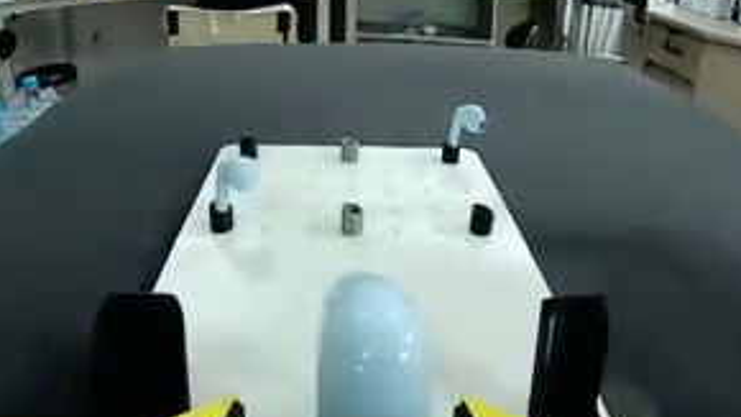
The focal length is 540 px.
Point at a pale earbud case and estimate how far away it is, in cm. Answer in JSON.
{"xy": [371, 390], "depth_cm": 9.6}
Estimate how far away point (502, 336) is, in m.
0.185
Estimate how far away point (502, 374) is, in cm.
16.7
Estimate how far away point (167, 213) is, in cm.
27.1
